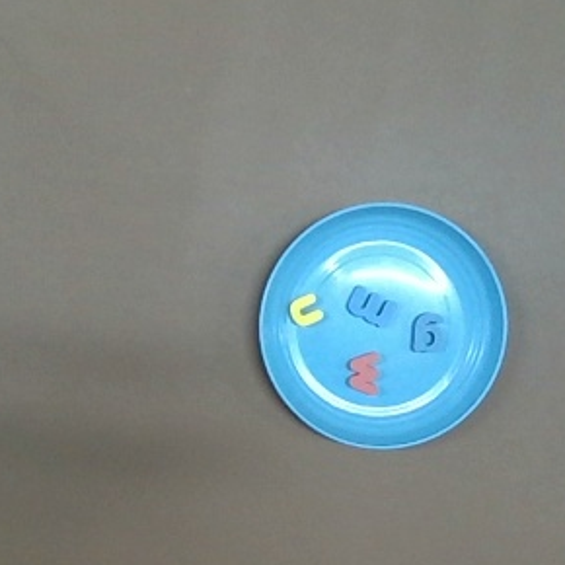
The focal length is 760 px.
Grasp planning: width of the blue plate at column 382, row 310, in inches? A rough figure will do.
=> 8 in
